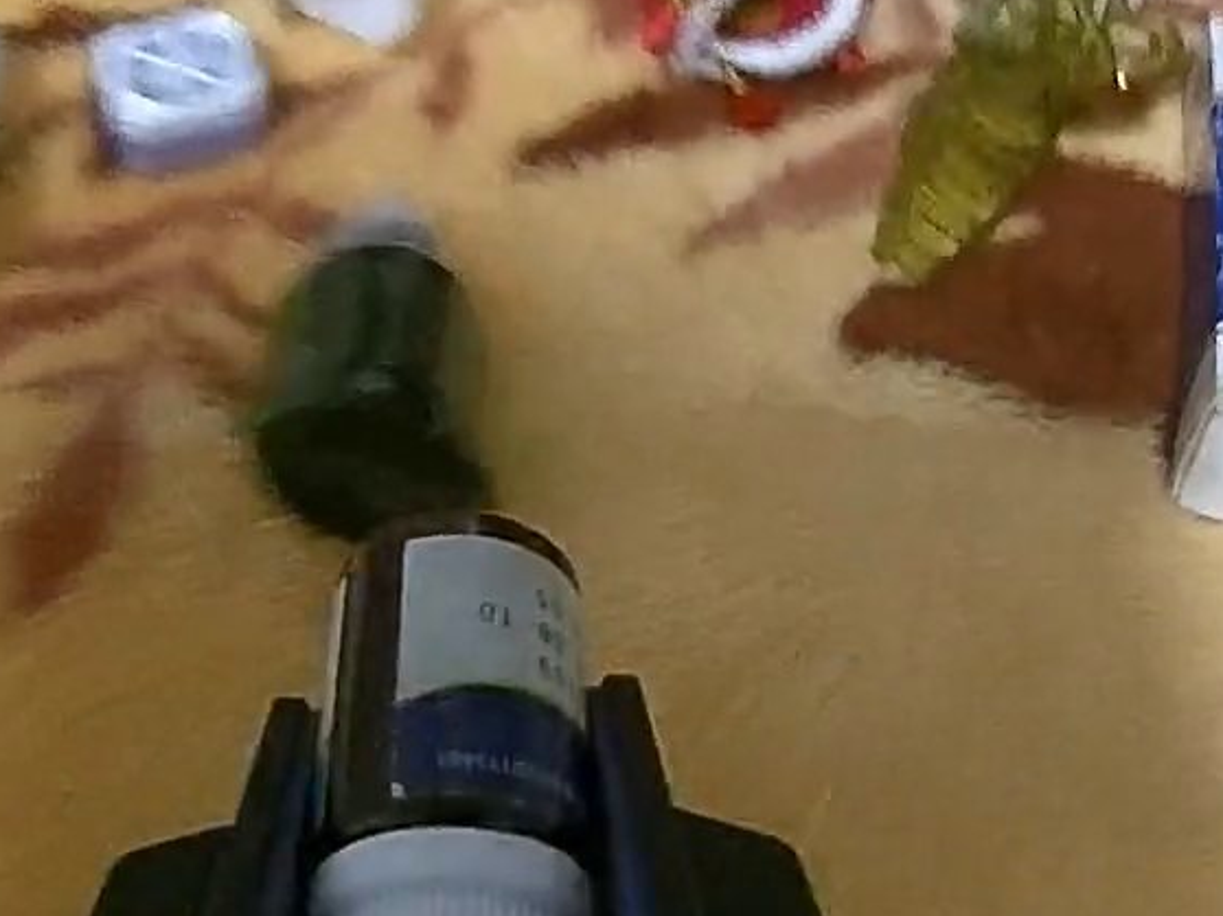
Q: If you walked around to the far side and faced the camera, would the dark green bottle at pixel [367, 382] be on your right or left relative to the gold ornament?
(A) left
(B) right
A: (B)
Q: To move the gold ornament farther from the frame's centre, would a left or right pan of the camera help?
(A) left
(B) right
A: (A)
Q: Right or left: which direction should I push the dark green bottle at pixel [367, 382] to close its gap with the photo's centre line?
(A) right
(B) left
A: (A)
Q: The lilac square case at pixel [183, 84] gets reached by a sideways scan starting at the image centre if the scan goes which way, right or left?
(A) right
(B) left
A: (B)
